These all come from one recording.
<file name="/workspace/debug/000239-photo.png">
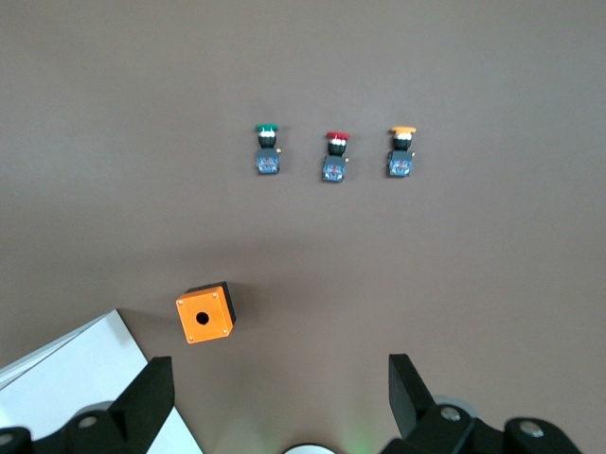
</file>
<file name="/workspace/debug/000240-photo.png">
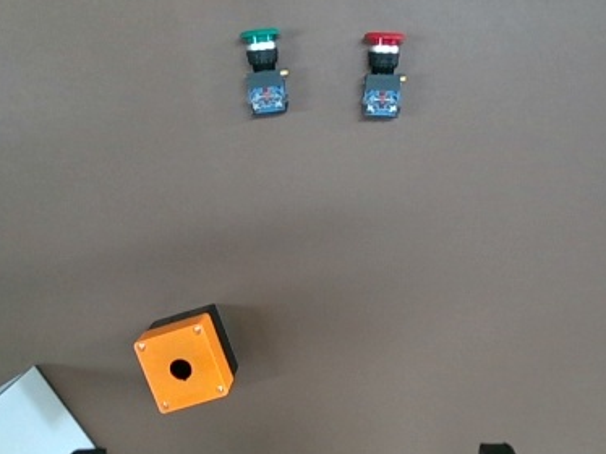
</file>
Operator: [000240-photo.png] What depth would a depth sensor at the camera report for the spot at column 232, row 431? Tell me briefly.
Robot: 69.3 cm or so.
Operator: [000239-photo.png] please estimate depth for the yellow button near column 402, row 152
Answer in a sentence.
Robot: The camera is 59.0 cm from the yellow button near column 402, row 152.
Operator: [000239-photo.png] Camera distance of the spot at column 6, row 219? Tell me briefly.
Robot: 64.7 cm from the camera.
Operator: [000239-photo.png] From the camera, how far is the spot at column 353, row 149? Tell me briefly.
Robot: Roughly 61.4 cm from the viewpoint.
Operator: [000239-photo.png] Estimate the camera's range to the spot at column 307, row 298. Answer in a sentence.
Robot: The camera is 65.4 cm from the spot at column 307, row 298.
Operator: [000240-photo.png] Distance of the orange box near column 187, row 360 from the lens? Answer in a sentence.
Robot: The orange box near column 187, row 360 sits about 61.2 cm away.
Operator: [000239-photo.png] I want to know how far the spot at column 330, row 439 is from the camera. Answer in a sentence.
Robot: I'd estimate 69.6 cm.
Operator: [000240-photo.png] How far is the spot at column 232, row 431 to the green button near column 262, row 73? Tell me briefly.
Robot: Approximately 38.5 cm.
